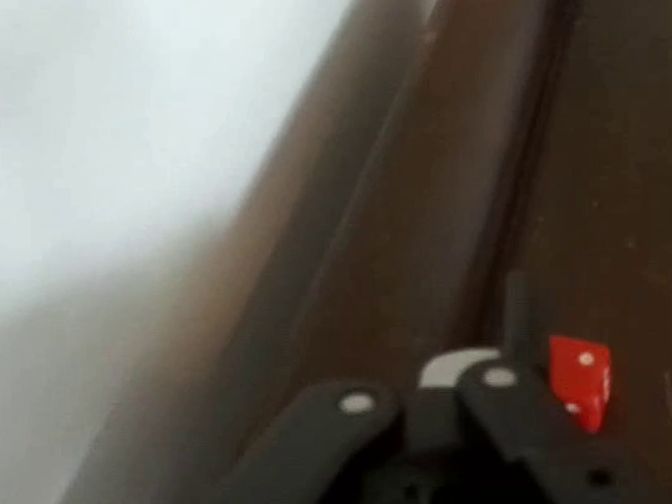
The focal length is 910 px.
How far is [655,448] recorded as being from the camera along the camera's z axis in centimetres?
18.1

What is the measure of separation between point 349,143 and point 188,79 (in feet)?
0.293

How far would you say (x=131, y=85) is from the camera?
0.195 metres

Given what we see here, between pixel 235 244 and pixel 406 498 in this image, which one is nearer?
pixel 406 498

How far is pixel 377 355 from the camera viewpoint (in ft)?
0.653

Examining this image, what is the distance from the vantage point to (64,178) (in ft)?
0.589

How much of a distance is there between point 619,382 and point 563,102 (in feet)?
0.341

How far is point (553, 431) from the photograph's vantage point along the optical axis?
0.103 meters

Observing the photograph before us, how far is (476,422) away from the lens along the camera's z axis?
0.385 ft

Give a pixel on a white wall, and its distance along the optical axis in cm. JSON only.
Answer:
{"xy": [24, 81], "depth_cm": 16.9}

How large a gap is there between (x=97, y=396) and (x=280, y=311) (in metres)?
0.073

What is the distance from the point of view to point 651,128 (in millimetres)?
250

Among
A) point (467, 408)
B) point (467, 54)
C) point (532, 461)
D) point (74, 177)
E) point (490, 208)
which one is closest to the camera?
point (532, 461)

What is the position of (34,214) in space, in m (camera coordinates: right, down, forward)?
(-0.051, -0.007, 0.173)

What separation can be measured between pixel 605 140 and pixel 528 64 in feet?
0.115

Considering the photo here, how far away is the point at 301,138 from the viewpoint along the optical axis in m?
0.266

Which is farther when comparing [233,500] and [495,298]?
[495,298]

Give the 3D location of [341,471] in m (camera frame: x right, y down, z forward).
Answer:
(0.001, 0.025, 0.105)
